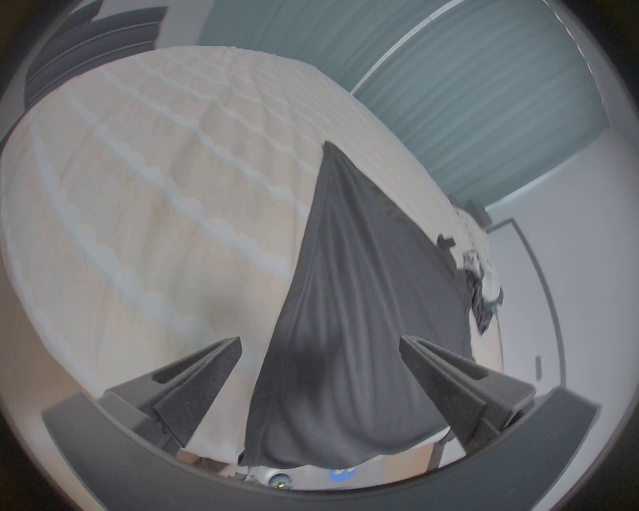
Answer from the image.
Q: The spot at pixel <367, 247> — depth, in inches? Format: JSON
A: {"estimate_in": 8.7}
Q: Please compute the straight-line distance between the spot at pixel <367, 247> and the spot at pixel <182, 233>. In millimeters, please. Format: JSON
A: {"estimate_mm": 201}
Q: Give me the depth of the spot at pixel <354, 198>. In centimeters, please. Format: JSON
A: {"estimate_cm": 25.0}
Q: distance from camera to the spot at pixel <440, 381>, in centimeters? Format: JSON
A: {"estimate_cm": 4.9}
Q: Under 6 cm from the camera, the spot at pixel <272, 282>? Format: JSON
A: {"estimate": false}
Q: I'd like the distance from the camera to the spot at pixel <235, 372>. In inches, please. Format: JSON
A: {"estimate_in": 3.8}
